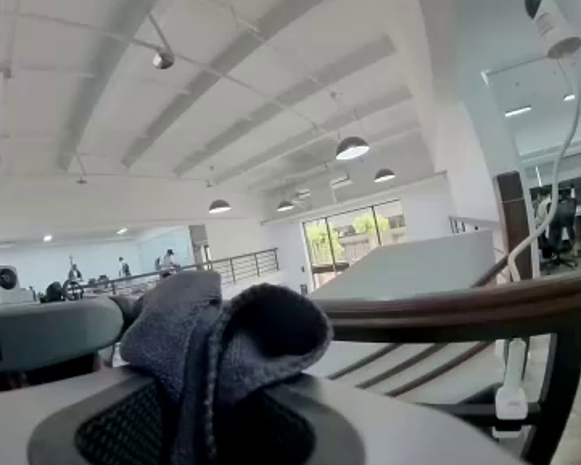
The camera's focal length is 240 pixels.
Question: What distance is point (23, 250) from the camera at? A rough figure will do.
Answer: 337cm.

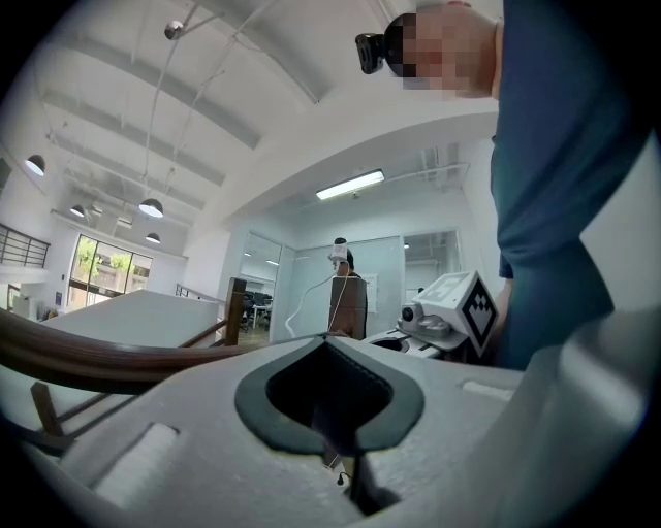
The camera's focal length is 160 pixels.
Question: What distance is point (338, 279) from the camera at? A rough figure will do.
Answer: 79cm.

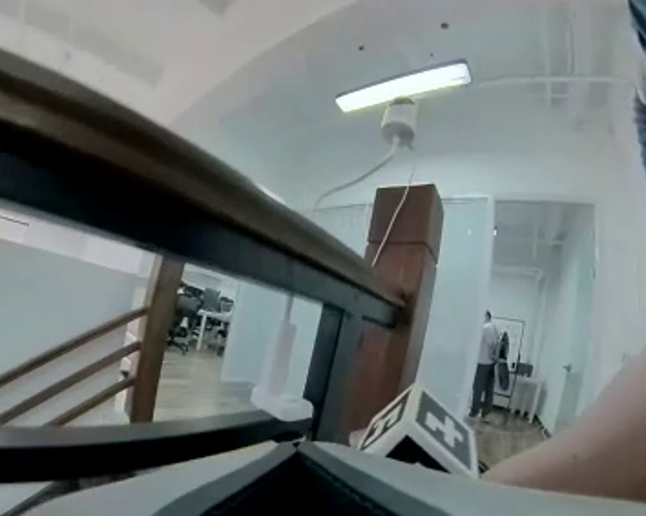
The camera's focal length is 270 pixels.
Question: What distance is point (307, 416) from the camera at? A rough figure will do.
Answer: 30cm.

